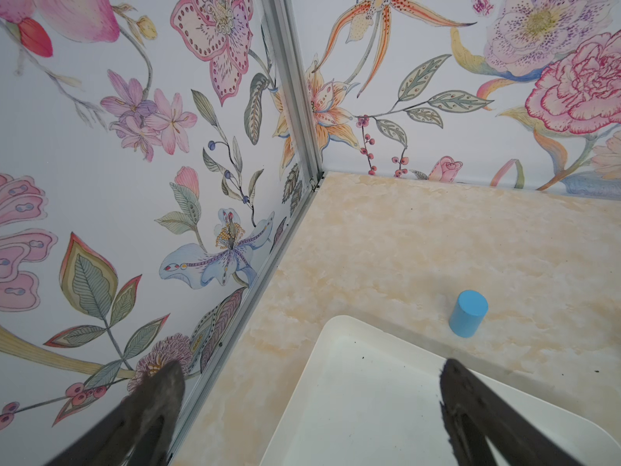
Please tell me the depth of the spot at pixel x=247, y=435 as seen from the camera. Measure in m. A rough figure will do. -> Around 0.30 m
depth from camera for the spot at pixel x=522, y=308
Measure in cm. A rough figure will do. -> Around 32 cm
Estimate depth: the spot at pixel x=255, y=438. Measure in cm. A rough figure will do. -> Around 30 cm
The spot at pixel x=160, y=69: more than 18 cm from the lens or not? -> Yes
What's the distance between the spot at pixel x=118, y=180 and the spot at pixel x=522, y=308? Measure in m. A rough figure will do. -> Around 0.48 m
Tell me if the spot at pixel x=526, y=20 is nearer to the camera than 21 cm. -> No
